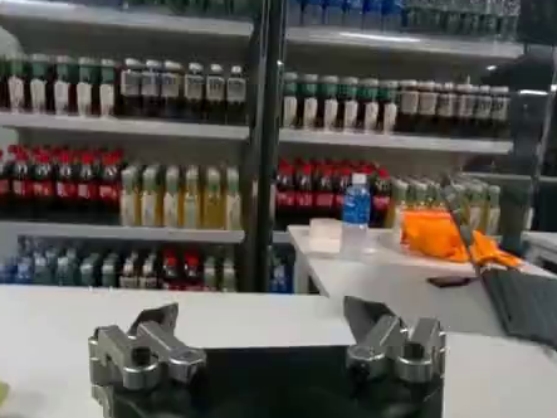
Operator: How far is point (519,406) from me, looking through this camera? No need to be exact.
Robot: 0.5 meters or so.
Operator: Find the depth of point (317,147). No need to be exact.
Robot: Roughly 1.7 meters.
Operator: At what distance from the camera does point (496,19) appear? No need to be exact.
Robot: Looks like 1.6 meters.
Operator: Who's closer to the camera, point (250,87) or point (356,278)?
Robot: Point (356,278), I think.
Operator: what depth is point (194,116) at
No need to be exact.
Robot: Its depth is about 1.4 meters.
